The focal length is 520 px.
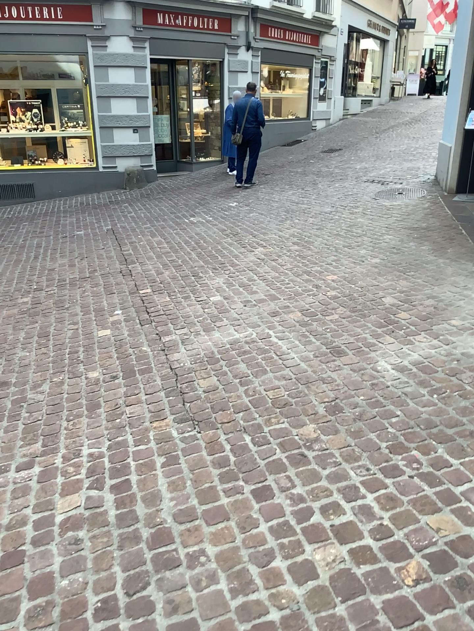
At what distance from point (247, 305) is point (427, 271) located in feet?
5.20

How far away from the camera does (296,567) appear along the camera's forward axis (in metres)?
1.74

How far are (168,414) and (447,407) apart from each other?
138cm

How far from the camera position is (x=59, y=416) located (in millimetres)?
2836

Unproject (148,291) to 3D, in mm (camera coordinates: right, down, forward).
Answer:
(-773, -156, 4617)

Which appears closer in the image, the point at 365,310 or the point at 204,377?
the point at 204,377

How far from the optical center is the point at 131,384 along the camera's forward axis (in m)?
3.07

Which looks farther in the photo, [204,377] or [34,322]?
[34,322]

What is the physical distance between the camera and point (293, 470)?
7.19 feet

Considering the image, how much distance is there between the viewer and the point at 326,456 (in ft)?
7.40

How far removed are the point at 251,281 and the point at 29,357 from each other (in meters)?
1.91

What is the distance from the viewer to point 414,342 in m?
3.19

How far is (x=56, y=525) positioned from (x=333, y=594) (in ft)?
3.59

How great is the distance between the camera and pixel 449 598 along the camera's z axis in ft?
5.19

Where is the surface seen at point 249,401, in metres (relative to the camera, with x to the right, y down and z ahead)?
(0.07, 0.49, 2.75)

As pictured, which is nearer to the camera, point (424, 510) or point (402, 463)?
point (424, 510)

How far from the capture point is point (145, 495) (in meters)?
2.15

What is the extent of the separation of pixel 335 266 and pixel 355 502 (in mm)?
2999

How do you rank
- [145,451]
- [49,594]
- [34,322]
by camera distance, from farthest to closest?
[34,322] → [145,451] → [49,594]

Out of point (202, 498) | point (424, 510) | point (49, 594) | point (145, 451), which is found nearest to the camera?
point (49, 594)

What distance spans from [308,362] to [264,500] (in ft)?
3.83

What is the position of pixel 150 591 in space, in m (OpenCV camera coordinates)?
(-0.28, 0.93, 1.73)

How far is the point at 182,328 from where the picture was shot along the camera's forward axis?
148 inches
